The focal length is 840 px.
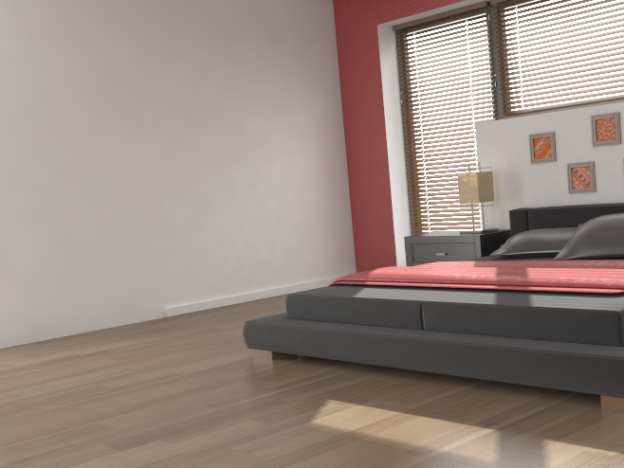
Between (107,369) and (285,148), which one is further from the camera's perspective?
(285,148)

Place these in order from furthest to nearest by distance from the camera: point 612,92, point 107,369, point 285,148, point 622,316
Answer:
point 285,148 → point 612,92 → point 107,369 → point 622,316

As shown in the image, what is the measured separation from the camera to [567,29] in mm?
5804

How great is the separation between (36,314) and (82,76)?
5.25 ft

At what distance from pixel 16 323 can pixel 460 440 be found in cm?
368

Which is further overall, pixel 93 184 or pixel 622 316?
pixel 93 184

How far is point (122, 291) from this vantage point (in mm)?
5904

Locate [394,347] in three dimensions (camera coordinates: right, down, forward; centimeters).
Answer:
(34, 47, 346)

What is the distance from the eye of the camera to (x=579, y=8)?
18.5 feet

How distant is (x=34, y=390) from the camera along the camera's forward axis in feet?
13.0

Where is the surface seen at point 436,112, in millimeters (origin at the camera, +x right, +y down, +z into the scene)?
(1008, -983, 6777)

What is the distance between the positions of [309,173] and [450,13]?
1704 mm

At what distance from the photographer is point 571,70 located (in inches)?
229

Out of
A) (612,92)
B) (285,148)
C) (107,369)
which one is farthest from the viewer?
(285,148)

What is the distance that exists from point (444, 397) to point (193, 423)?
0.93 meters

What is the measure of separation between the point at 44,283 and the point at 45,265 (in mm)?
116

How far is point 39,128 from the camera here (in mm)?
5557

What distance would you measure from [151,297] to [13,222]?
1.09 m

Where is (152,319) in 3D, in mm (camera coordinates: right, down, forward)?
(-1131, 612, 6045)

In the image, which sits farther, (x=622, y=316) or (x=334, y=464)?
(x=622, y=316)

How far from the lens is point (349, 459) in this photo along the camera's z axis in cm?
251

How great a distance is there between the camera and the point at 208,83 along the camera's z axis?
6396 millimetres

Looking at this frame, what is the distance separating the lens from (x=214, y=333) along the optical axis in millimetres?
5138
